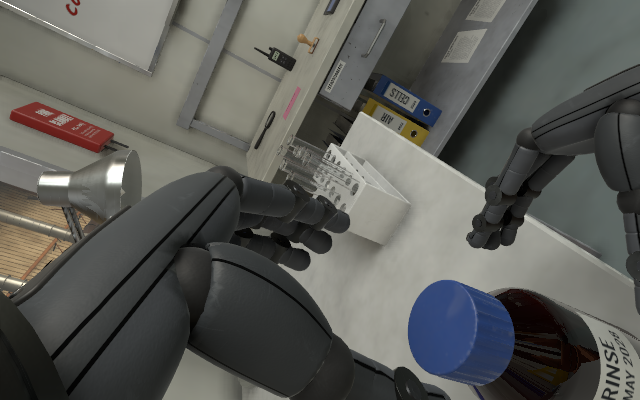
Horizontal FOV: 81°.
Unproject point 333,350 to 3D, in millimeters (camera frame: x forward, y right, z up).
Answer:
(90, 3, -36)

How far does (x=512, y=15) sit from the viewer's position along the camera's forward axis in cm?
141.1

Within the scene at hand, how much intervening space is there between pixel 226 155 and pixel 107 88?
597 mm

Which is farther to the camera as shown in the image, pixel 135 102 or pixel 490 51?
pixel 135 102

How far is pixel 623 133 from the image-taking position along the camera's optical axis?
6.41 inches

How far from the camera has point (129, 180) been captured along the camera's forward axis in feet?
2.127

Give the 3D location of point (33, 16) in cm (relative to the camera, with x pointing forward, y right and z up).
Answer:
(150.6, -115.7, 74.1)

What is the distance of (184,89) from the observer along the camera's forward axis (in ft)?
5.727

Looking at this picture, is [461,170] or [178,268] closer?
[178,268]

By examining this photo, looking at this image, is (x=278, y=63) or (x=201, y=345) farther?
(x=278, y=63)

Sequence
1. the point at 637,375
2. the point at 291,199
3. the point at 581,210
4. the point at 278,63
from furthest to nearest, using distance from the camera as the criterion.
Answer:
the point at 278,63 > the point at 581,210 > the point at 637,375 > the point at 291,199

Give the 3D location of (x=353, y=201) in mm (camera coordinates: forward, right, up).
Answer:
(476, 43, -2)

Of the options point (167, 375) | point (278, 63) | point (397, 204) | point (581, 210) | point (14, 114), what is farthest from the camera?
point (278, 63)

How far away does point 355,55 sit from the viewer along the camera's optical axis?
4.105 ft

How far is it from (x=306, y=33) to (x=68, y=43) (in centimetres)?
101.5

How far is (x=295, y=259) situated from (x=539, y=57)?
1.726 m

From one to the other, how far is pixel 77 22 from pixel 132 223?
1908 mm

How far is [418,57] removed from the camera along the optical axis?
1911 mm

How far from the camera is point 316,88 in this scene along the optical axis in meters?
1.257

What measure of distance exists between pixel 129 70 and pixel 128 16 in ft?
0.724

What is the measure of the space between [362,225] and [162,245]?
0.422m

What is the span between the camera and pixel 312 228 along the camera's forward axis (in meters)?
0.182

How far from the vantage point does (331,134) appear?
178.4 cm
